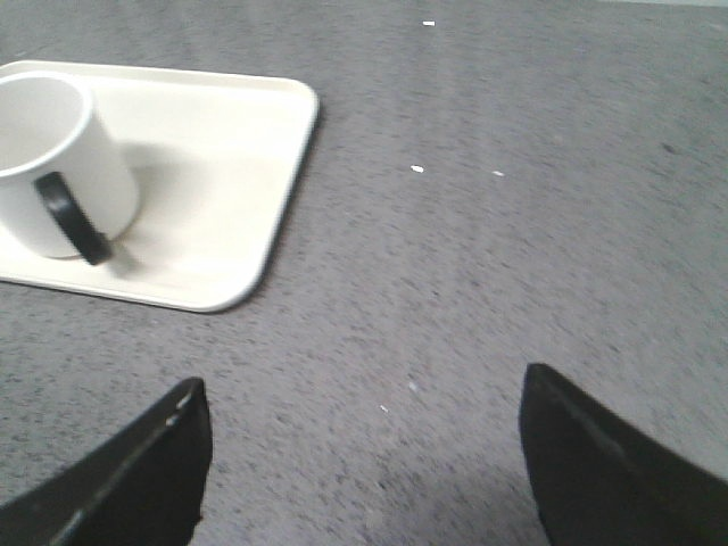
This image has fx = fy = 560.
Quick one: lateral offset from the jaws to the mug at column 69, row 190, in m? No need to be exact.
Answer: left 0.17
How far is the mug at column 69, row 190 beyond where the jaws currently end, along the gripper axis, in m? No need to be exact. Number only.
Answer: 0.22
